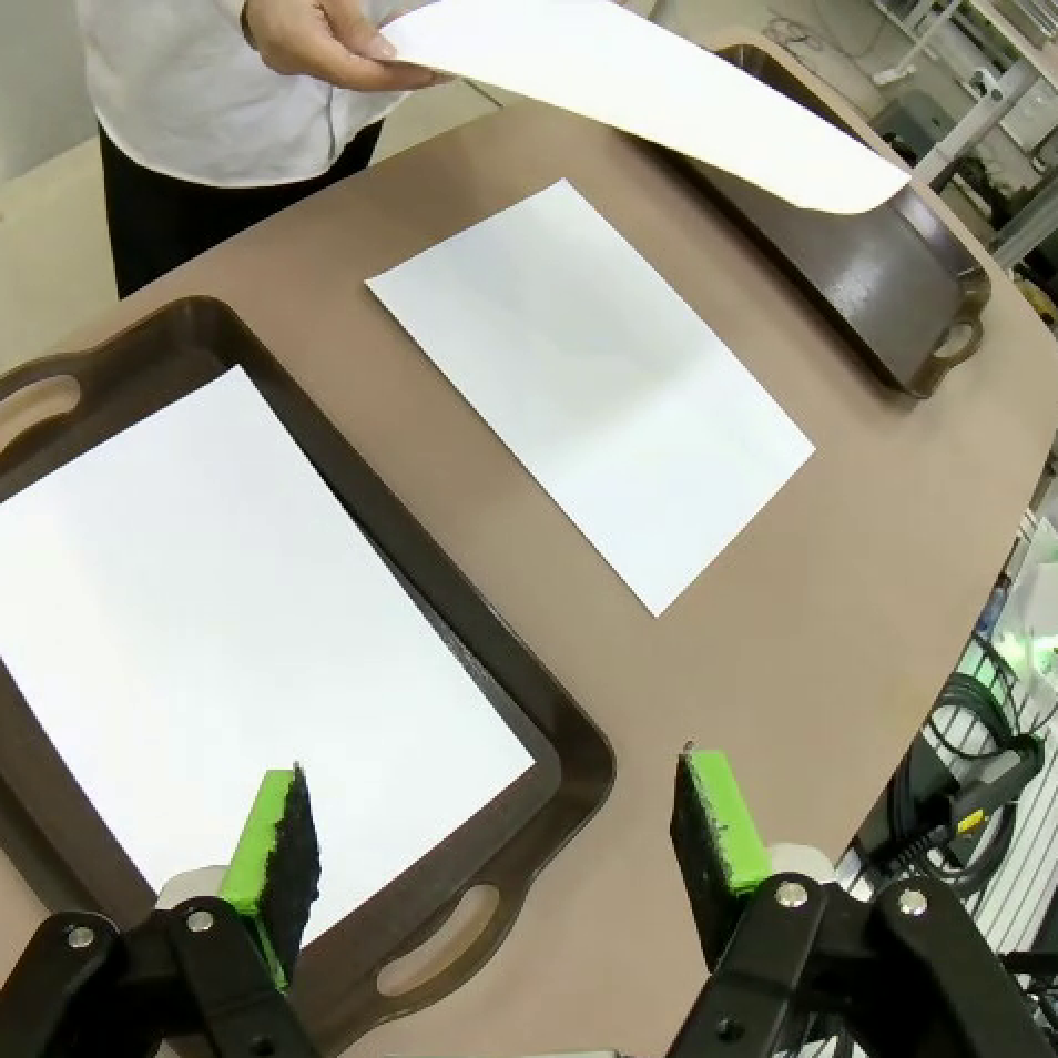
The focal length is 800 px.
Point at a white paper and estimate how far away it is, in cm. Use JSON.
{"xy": [608, 387], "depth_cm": 54.8}
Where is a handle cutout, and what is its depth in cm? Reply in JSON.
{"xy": [431, 959], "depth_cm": 39.3}
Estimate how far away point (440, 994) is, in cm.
36.0
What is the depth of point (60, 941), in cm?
8.3
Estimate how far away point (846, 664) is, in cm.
52.5
